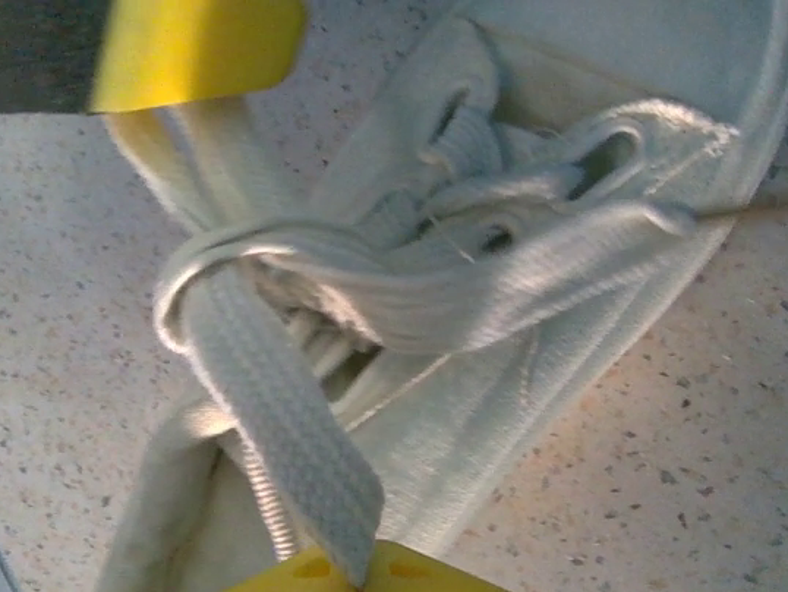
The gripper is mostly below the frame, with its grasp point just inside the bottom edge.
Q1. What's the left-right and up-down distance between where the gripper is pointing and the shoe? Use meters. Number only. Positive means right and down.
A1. +0.005, -0.028

